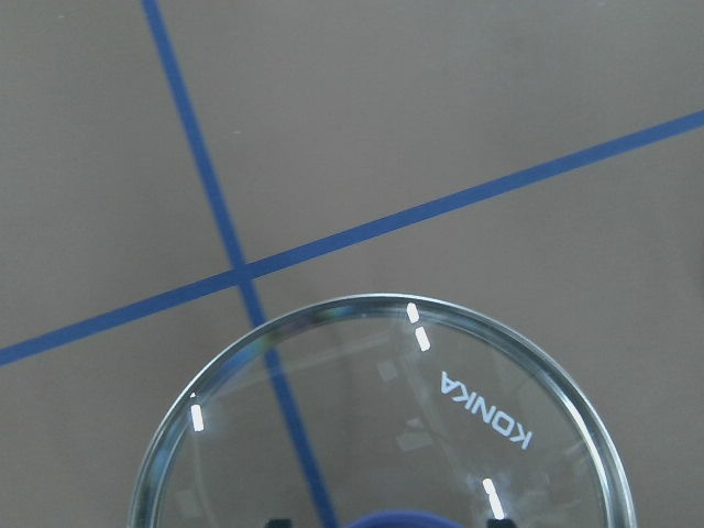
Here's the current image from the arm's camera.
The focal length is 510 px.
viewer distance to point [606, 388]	0.32 m
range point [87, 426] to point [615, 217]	0.36 m
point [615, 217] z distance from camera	0.33 m
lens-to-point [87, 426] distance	0.31 m
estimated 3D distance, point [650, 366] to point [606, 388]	0.03 m
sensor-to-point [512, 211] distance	0.33 m
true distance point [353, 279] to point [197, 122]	0.14 m
